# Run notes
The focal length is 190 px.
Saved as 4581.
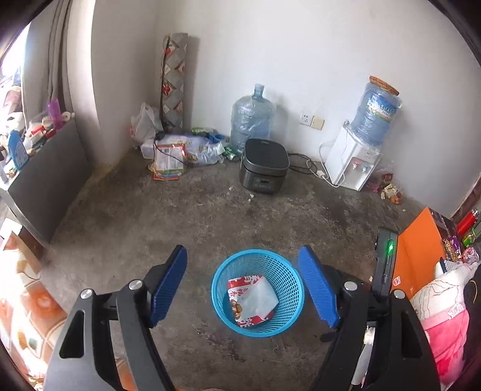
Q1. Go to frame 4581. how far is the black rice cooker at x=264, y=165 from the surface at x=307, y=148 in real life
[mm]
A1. 643

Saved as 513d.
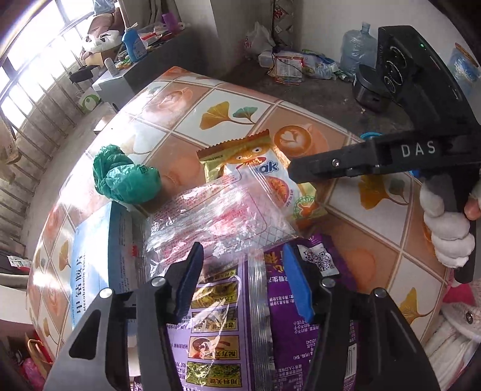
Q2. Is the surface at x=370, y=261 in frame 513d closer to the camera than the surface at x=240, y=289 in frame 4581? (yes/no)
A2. yes

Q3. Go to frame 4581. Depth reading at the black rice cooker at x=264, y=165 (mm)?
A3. 854

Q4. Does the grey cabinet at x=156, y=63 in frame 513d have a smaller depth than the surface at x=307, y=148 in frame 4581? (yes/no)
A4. yes

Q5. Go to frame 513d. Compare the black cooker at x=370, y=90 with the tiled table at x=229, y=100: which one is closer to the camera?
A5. tiled table

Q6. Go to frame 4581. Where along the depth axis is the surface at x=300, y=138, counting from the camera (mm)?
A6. 1255

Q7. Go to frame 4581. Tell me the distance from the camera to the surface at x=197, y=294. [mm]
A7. 597

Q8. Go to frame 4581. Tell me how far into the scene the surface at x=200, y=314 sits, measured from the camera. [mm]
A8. 551

